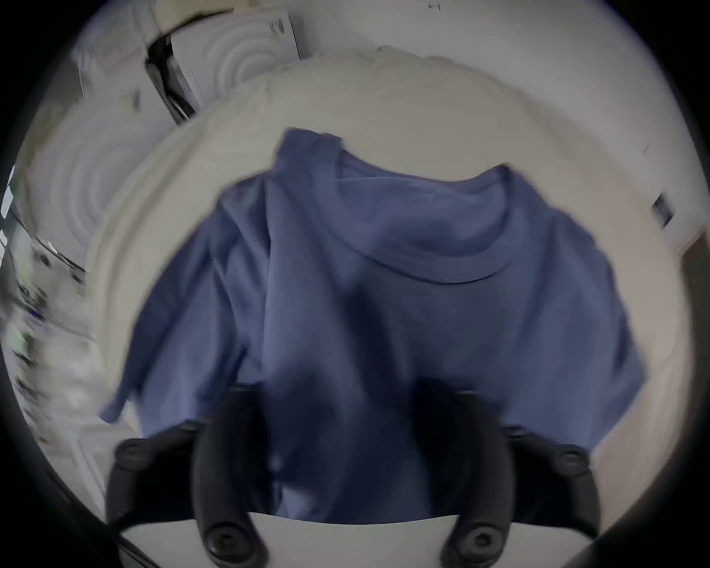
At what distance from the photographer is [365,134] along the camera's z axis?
0.161 m

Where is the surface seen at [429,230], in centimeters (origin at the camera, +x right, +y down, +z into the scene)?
(4.2, -3.1, 11.2)

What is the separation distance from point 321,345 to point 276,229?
0.221 ft

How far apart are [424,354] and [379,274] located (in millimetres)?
47

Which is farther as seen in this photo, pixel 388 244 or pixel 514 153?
pixel 514 153

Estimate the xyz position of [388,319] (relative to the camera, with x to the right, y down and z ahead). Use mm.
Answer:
(16, 17, 101)

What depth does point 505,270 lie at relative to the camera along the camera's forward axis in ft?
0.349

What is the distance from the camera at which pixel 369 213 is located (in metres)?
0.120

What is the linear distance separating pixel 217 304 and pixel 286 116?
0.244 meters

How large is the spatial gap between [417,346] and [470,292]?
4.1 centimetres

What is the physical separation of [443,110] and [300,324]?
262mm

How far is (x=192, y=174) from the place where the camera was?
0.626 feet

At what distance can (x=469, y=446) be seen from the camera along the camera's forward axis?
2.00 inches

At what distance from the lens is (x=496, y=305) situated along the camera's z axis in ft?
0.328

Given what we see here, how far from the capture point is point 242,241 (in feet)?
0.404

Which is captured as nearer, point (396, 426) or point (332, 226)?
point (396, 426)

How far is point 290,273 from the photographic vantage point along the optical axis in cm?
10.1

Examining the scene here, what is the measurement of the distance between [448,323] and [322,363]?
0.211ft

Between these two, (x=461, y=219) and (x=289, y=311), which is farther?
(x=461, y=219)

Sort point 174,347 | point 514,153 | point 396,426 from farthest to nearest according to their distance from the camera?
1. point 514,153
2. point 174,347
3. point 396,426

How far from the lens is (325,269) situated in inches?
4.20

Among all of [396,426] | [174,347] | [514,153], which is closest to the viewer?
[396,426]

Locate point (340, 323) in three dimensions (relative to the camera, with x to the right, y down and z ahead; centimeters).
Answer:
(-0.7, 1.7, 9.6)
